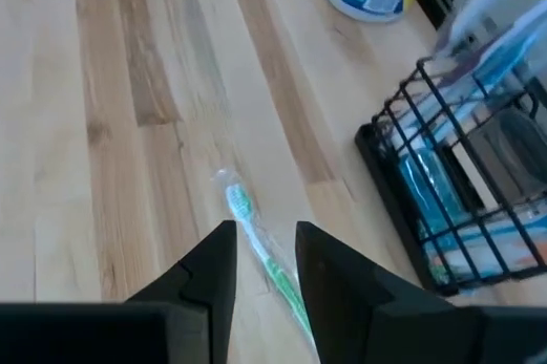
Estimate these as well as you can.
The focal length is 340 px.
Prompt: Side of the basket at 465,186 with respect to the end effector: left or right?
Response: right

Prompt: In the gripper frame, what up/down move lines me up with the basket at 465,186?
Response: 2.0 inches down

